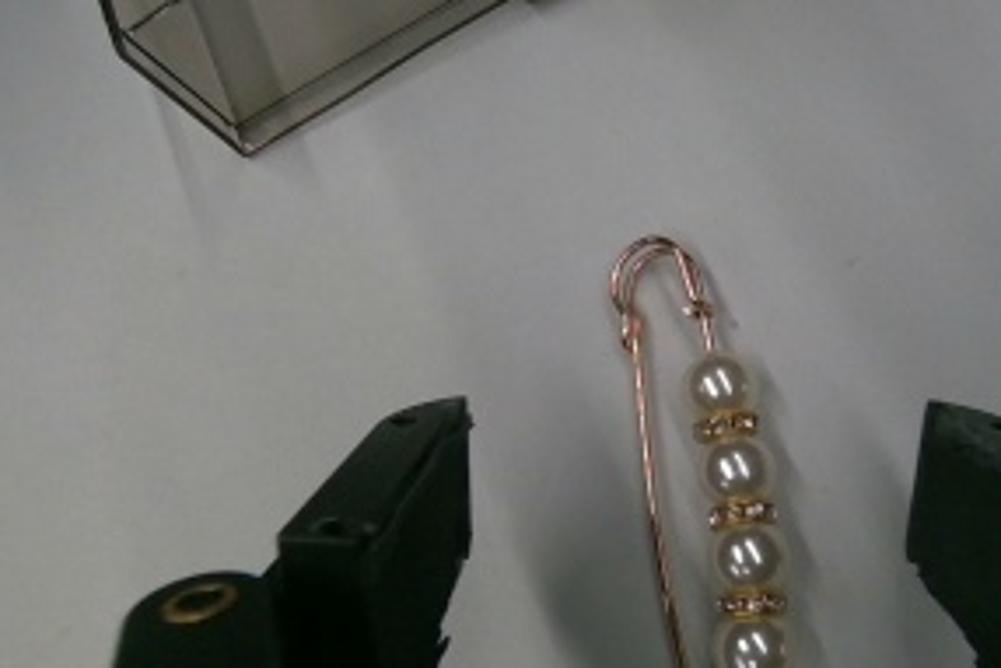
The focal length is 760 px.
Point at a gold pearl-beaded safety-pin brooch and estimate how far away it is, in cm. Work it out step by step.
Pixel: (747, 547)
Endpoints: (647, 496), (771, 476)
Size in the image = √((771 − 647)² + (496 − 476)²) = 126 px
Actual size ≈ 1.9 cm
Distance = focal length × actual size ÷ size in the image = 760 × 1.9 ÷ 126 = 11.5 cm
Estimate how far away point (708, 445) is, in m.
0.117
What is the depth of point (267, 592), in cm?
6.3
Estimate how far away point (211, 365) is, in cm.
13.9
